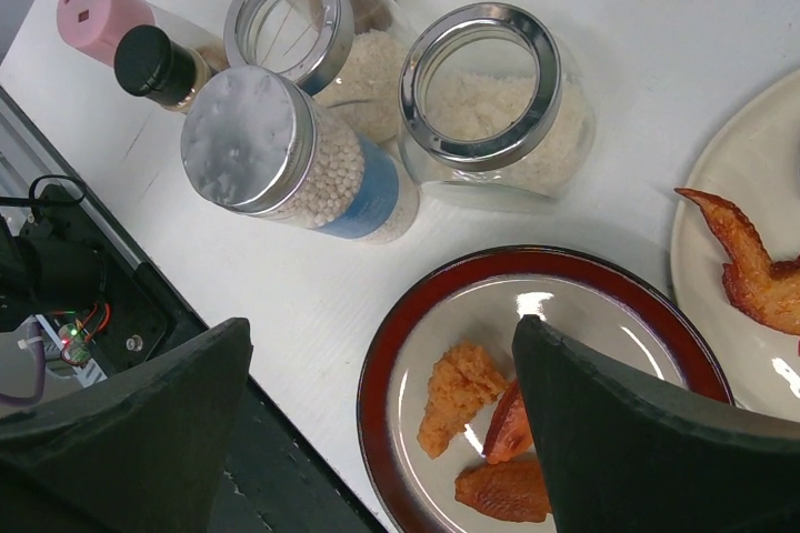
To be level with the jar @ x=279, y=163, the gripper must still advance 6.4 cm.
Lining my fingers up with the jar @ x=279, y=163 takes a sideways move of 3.9 cm left.
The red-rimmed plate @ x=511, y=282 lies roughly 15.4 cm from the fingertips.
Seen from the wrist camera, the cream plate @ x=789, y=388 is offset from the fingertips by 20.2 cm right.
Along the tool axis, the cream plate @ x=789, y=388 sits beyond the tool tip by 2.4 cm.
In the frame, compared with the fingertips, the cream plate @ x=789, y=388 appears lower.
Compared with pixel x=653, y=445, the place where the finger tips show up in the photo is higher.
